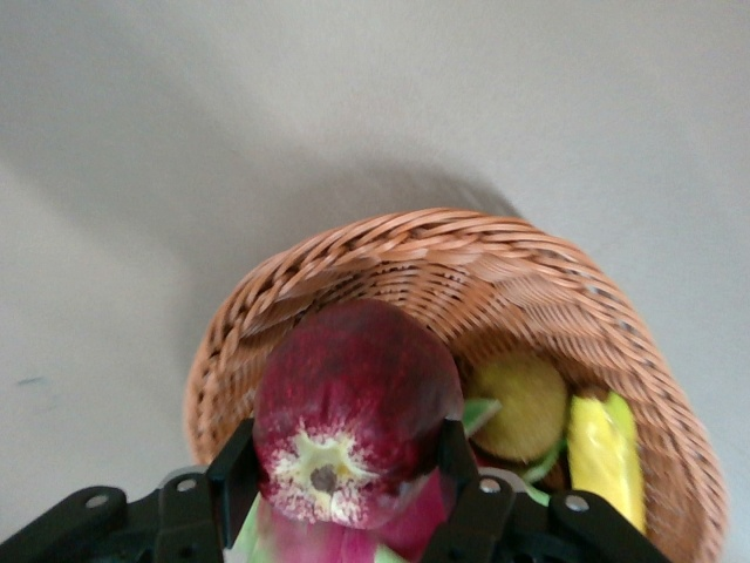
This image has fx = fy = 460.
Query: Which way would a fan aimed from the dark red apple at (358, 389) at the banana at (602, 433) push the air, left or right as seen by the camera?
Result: Right.
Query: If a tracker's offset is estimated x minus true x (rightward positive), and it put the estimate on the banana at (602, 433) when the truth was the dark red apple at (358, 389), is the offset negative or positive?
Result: Positive.
